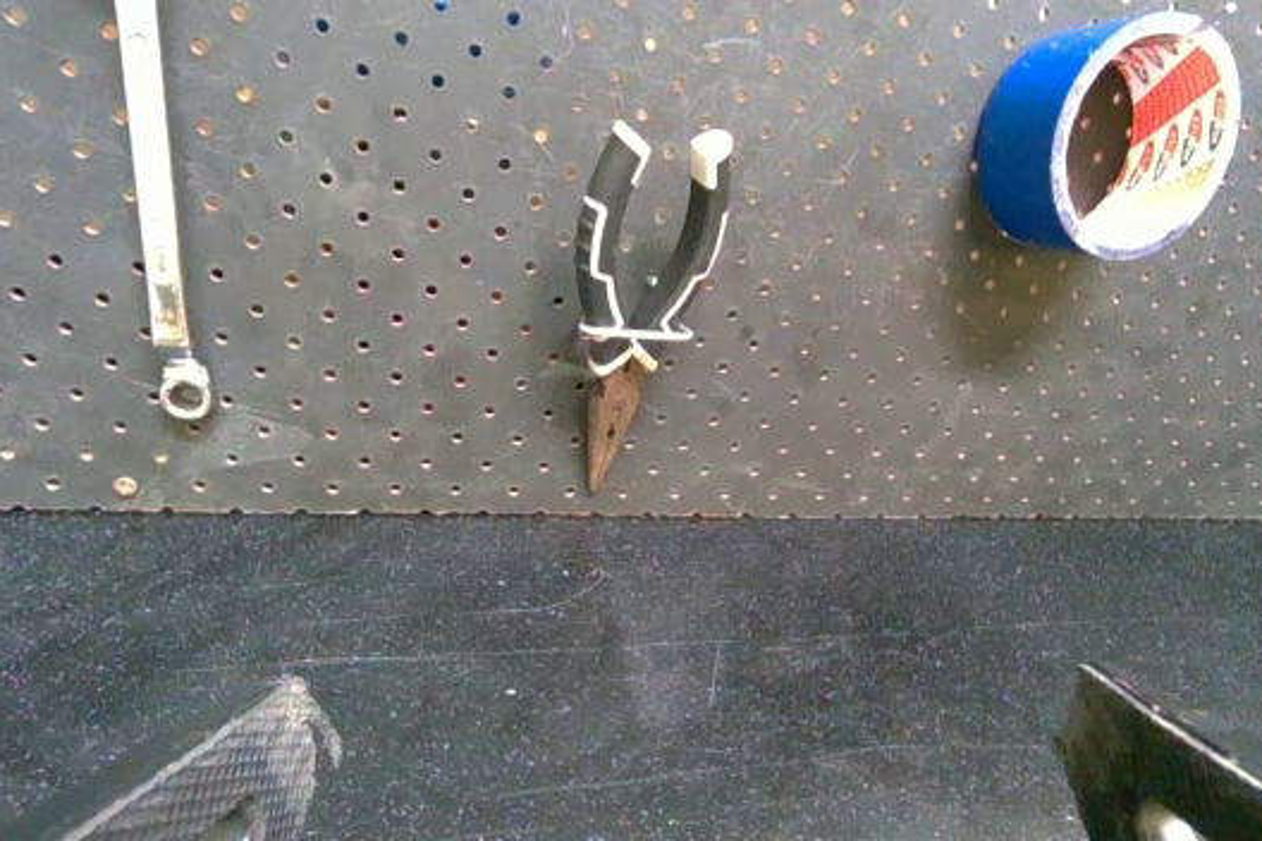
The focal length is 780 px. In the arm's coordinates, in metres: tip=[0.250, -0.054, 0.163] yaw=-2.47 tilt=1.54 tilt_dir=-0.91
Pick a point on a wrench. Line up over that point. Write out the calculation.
Wrench: pixel (149, 201)
Going straight down, the gripper lands: below the image
Offset right in the image ≈ -0.198 m
Offset up in the image ≈ 0.199 m
Image right, in the arm's axes = (cos(yaw), sin(yaw)) = (cos(-2.47), sin(-2.47)) = (-0.783, -0.622)
Image up, in the arm's axes = (-sin(yaw), cos(yaw)) = (0.622, -0.783)
Move = offset right × image right + offset up × image up = -0.198 × (-0.783, -0.622) + 0.199 × (0.622, -0.783) = (0.279, -0.033) m
Goal = tip + move = (0.250, -0.054) + (0.279, -0.033) = (0.529, -0.087) m
Distance to move = √(0.279² + (-0.033)²) = 0.281 m
Already lined up (within 0.02 m)? 0.281 ≥ 0.02, so no
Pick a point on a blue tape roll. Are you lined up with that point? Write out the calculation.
Blue tape roll: pixel (1110, 134)
Going straight down, the gripper lands: below the image
Offset right in the image ≈ 0.169 m
Offset up in the image ≈ 0.308 m
Image right, in the arm's axes = (cos(yaw), sin(yaw)) = (cos(-2.47), sin(-2.47)) = (-0.783, -0.622)
Image up, in the arm's axes = (-sin(yaw), cos(yaw)) = (0.622, -0.783)
Move = offset right × image right + offset up × image up = 0.169 × (-0.783, -0.622) + 0.308 × (0.622, -0.783) = (0.059, -0.346) m
Goal = tip + move = (0.250, -0.054) + (0.059, -0.346) = (0.309, -0.400) m
Distance to move = √(0.059² + (-0.346)²) = 0.351 m
Lined up (within 0.02 m)? 0.351 ≥ 0.02, so no
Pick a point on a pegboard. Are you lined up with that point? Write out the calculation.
Pegboard: pixel (402, 359)
Going straight down, the gripper lands: below the image
Offset right in the image ≈ -0.113 m
Offset up in the image ≈ 0.224 m
Image right, in the arm's axes = (cos(yaw), sin(yaw)) = (cos(-2.47), sin(-2.47)) = (-0.783, -0.622)
Image up, in the arm's axes = (-sin(yaw), cos(yaw)) = (0.622, -0.783)
Move = offset right × image right + offset up × image up = -0.113 × (-0.783, -0.622) + 0.224 × (0.622, -0.783) = (0.228, -0.105) m
Goal = tip + move = (0.250, -0.054) + (0.228, -0.105) = (0.478, -0.159) m
Distance to move = √(0.228² + (-0.105)²) = 0.251 m
Lined up (within 0.02 m)? 0.251 ≥ 0.02, so no
